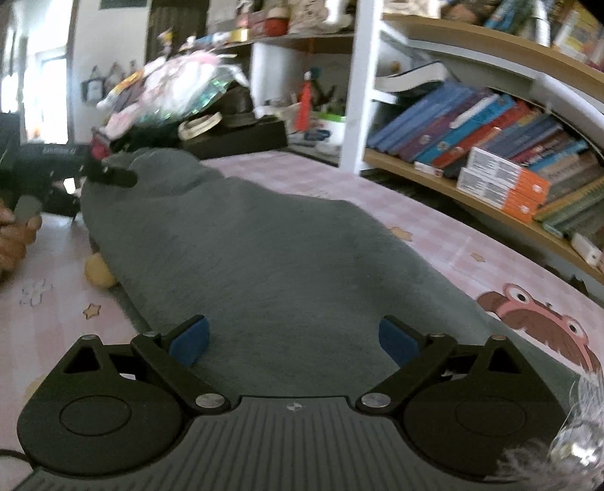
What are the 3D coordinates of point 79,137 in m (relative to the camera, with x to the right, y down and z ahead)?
(-1.768, -0.945, 1.689)

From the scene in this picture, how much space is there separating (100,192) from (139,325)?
0.15 metres

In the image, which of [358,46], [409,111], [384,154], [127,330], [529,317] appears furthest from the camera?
[384,154]

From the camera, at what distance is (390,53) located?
481mm

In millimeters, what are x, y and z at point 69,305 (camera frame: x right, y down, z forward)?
(-177, 42, 168)

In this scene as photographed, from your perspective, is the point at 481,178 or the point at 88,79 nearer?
the point at 481,178

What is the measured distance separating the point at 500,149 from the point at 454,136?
0.303 ft

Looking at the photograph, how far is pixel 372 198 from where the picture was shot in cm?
41.3

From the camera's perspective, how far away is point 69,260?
21.3cm

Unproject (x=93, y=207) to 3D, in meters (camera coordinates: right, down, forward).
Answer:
(-0.191, -0.042, 0.218)

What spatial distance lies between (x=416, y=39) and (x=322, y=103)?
0.34m

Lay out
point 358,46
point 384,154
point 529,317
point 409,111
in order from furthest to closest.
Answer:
point 384,154
point 409,111
point 358,46
point 529,317

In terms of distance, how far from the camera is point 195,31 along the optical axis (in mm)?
1207

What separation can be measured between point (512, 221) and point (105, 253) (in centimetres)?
51.5

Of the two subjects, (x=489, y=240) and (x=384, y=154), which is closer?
(x=489, y=240)

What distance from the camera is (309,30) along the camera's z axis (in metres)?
0.48

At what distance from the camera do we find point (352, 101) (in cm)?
45.9

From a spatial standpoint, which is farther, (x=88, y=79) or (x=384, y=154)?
(x=88, y=79)

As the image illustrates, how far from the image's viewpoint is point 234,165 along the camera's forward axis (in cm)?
49.0

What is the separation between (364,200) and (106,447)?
1.354 feet

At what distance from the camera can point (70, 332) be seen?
0.15 metres

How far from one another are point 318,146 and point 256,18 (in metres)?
0.47

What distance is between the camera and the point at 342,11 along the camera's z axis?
0.41m
